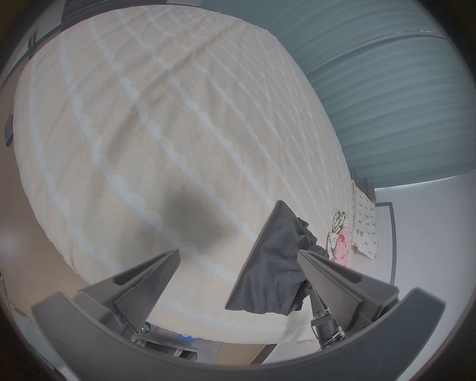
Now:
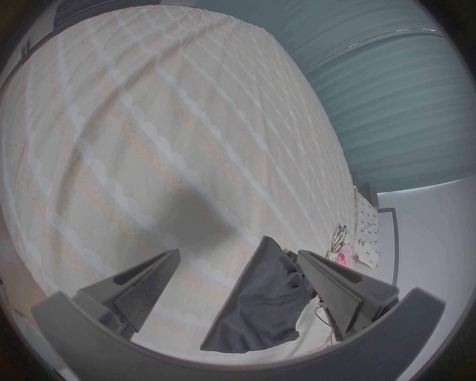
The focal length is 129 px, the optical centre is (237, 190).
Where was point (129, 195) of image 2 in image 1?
[179, 150]
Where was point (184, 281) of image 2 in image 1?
[218, 228]
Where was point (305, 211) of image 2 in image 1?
[308, 189]
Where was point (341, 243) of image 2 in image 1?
[341, 226]
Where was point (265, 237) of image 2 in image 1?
[278, 201]
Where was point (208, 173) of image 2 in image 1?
[237, 143]
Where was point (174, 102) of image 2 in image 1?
[210, 89]
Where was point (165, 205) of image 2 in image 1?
[207, 161]
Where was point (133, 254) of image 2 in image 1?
[179, 199]
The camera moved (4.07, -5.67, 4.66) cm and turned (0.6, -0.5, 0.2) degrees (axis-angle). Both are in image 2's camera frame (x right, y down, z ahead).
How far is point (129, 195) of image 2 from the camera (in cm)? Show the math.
Match in image 1: (179, 150)
Lens distortion: too large to triangulate
Depth ≈ 11.3 cm
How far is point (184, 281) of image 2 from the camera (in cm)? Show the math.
Match in image 1: (218, 228)
Lens distortion: too large to triangulate
Depth ≈ 13.3 cm
